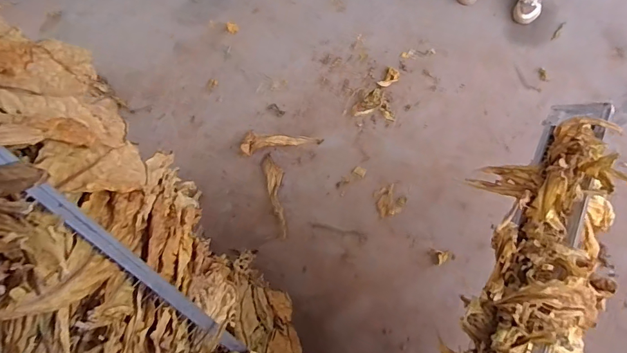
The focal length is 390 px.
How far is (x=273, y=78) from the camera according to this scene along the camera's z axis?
5.143 ft

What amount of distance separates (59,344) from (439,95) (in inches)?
55.61

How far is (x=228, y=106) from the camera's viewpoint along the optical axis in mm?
1542

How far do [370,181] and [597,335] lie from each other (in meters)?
0.807

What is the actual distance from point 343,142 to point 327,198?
22.1cm

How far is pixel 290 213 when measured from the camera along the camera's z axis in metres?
1.357

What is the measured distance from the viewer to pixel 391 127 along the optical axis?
57.19 inches

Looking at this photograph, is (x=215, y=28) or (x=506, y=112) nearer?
(x=506, y=112)

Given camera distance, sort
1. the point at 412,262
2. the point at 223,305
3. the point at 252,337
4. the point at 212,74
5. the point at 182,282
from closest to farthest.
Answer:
the point at 182,282, the point at 223,305, the point at 252,337, the point at 412,262, the point at 212,74

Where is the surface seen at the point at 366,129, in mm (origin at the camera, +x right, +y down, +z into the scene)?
(198, -173, 1451)

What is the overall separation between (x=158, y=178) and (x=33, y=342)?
358 mm

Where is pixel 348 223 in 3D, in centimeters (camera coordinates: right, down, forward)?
(11.9, 15.7, 132.9)

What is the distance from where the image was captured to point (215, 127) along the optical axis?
4.958 feet

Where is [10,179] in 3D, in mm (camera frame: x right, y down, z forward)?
(-263, 2, 352)

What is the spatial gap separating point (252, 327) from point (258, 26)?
1.291 meters

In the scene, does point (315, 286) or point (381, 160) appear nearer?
point (315, 286)

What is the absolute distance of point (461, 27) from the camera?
63.01 inches

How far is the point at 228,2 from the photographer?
175.2cm

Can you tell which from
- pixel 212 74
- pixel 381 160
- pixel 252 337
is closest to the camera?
pixel 252 337

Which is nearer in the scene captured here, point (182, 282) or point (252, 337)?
point (182, 282)

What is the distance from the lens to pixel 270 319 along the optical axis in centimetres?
85.9

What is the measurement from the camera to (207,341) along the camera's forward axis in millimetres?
549

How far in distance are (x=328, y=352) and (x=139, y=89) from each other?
119.8cm
